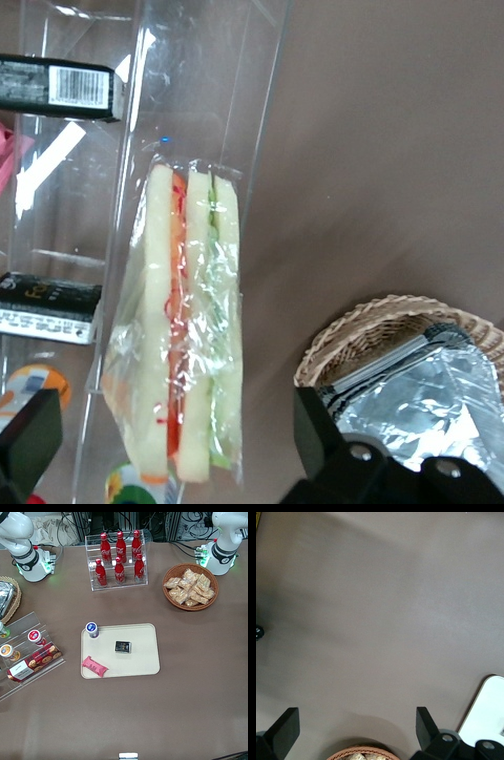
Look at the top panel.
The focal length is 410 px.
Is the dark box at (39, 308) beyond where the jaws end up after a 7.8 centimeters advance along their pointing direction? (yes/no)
yes
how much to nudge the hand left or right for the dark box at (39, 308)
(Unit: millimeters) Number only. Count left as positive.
98
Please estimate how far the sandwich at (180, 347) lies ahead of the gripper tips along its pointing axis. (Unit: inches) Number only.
0.9
